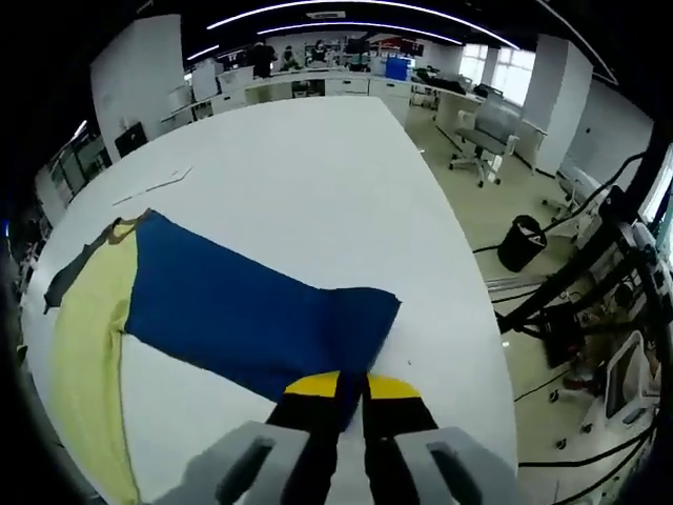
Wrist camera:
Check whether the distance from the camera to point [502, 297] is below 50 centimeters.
no
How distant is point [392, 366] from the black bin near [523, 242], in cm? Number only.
140.4
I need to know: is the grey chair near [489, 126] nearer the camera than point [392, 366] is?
no
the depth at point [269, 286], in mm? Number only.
180
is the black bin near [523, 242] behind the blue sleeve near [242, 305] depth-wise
yes
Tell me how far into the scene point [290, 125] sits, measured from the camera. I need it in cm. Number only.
44.2
